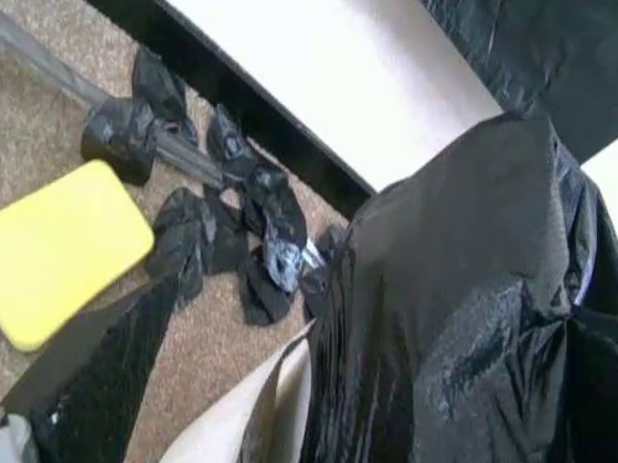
Would you say the garbage bag seen at x=118, y=136 is wider than 30 mm?
Yep
What distance is the yellow block seen at x=41, y=256 from the camera at (mm)? Digits only.
273
